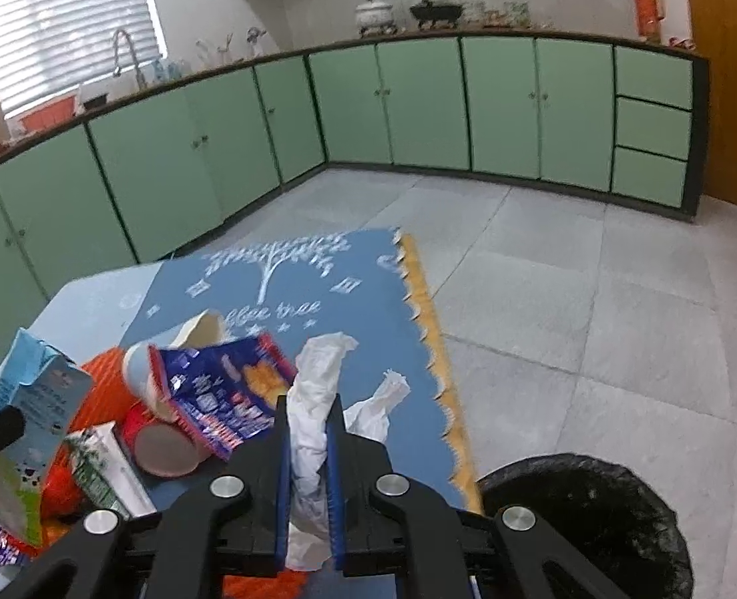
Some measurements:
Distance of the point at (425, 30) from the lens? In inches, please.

69.3 in

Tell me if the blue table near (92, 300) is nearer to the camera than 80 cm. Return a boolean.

true

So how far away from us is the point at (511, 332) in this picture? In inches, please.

43.6 in

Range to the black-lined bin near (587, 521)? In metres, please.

0.438 m

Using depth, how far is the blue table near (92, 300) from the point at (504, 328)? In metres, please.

1.012 m

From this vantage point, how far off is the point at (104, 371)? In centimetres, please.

28.0 cm

